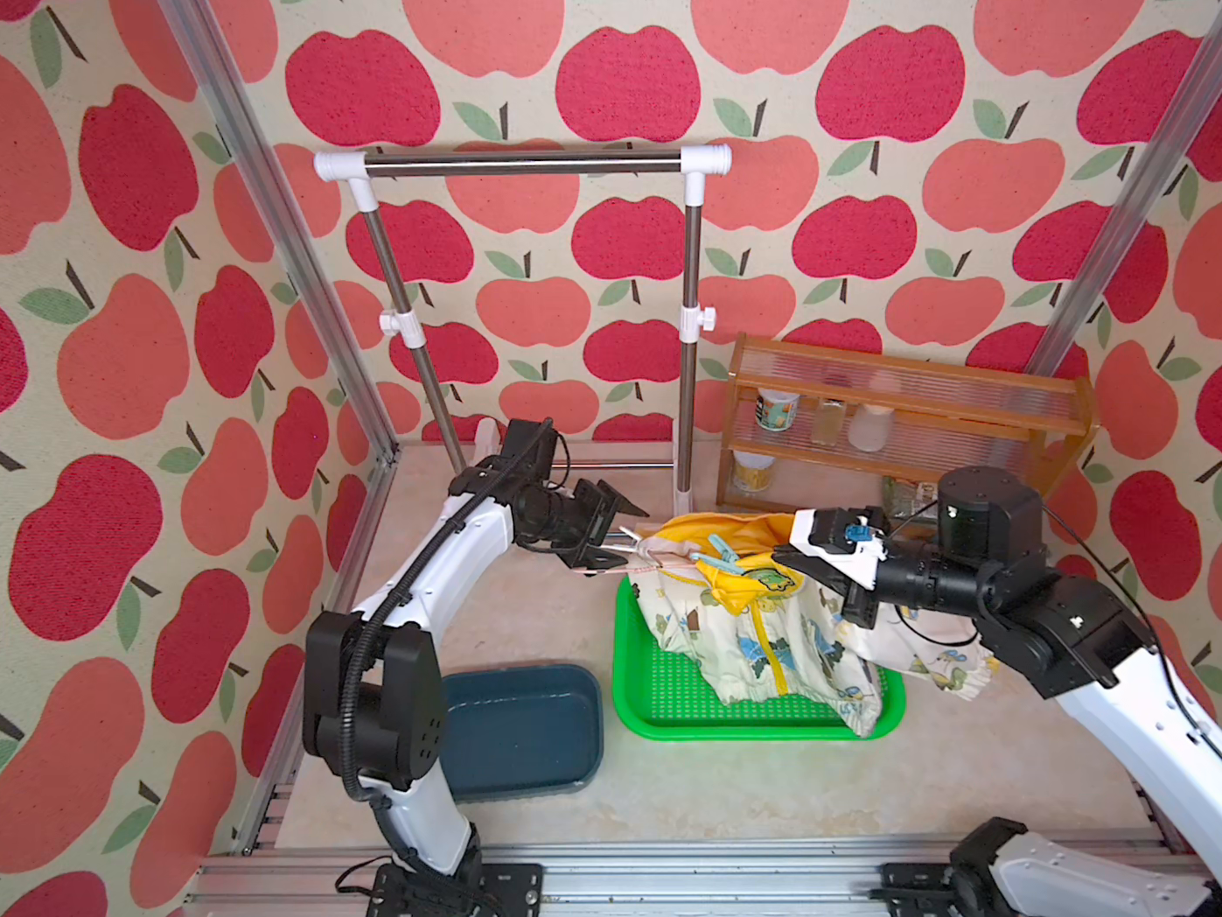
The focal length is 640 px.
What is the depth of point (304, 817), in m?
0.817
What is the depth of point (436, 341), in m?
1.092
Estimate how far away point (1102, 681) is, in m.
0.433
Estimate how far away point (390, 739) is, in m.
0.481
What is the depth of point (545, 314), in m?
1.068
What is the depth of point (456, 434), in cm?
98.8
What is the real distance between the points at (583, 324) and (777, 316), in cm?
32.5
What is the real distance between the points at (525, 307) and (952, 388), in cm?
67.4
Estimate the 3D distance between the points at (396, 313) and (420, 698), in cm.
53.5
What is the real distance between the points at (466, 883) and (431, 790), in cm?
15.8
